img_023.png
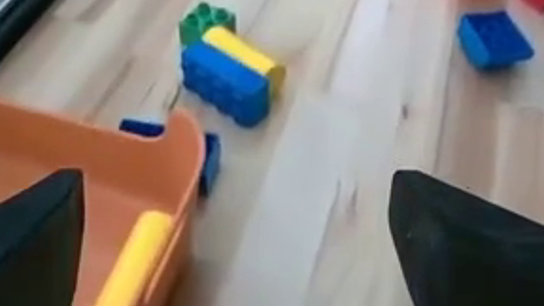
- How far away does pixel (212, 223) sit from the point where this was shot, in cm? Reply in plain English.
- The distance from the camera to pixel (212, 223) is 36.4cm.
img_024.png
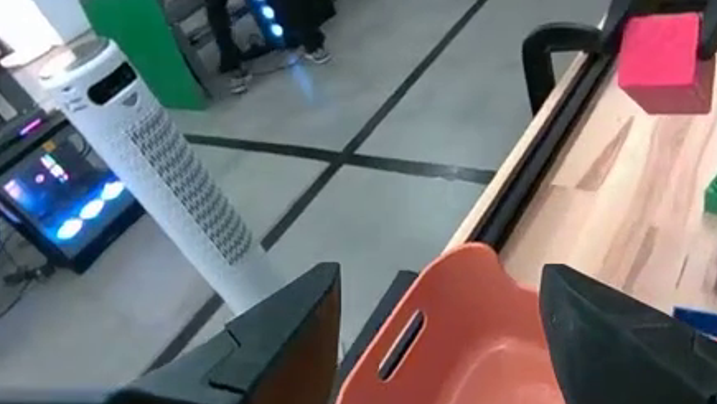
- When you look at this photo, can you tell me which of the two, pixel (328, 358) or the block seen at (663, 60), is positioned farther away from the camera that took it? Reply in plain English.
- Checking pixel (328, 358) against the block seen at (663, 60), the farther from the camera turns out to be the block seen at (663, 60).
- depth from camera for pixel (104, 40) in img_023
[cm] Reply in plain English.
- Seen from the camera, pixel (104, 40) in img_023 lies at a depth of 46.9cm.
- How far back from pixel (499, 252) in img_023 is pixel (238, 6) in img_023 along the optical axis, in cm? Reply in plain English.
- Pixel (238, 6) in img_023 is more remote from the camera than pixel (499, 252) in img_023 by 41.6cm.
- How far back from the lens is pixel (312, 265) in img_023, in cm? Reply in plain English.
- Pixel (312, 265) in img_023 appears at a camera distance of 34.7cm.
